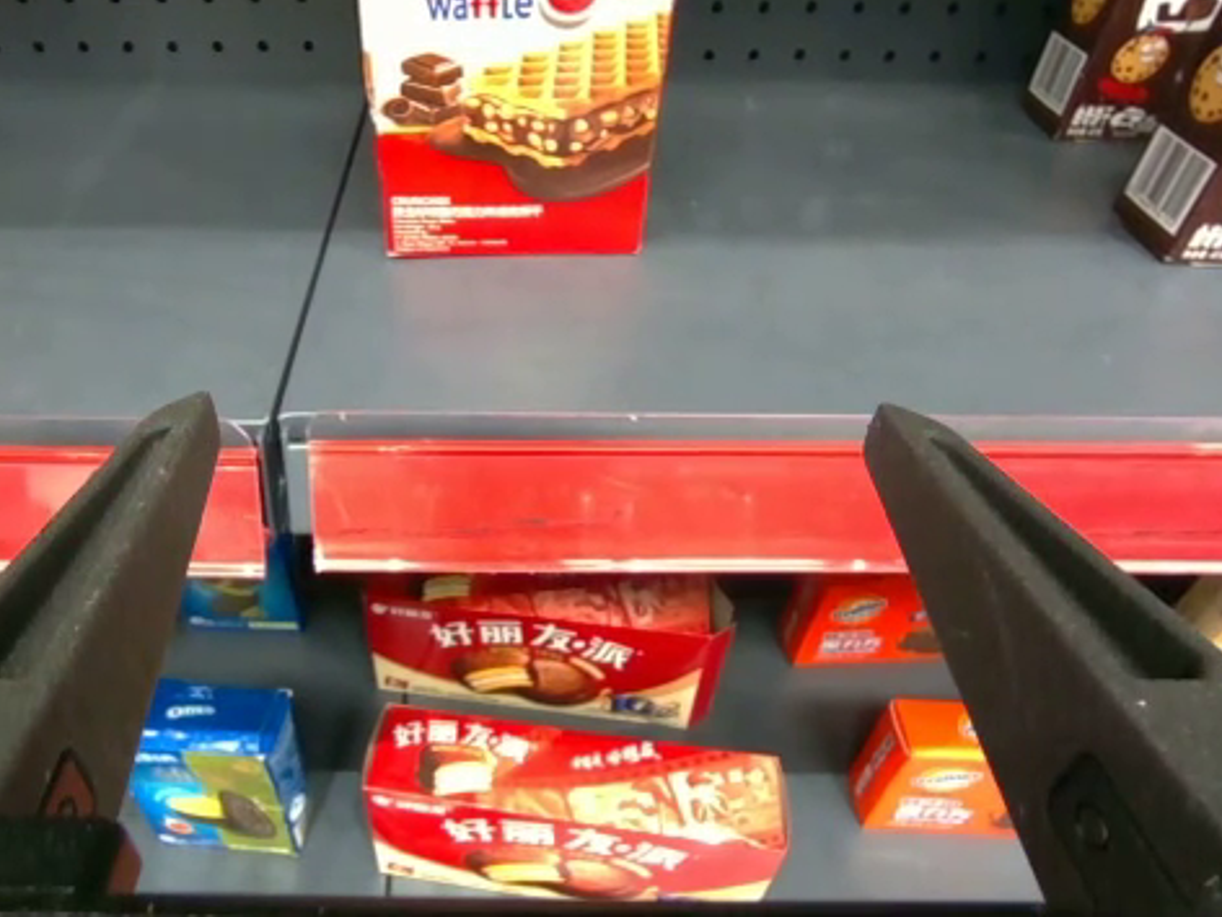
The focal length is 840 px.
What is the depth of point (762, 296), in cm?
31.6
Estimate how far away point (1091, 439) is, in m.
0.26
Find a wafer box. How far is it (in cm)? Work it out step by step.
Location: (511, 66)
Edge pixels: (374, 120), (658, 120)
Size in pixels = 658 − 374 = 284 px
Real size ≈ 10.3 cm
Depth = focal length × real size ÷ size in pixels = 840 × 10.3 ÷ 284 = 30.5 cm
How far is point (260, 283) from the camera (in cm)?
32.4
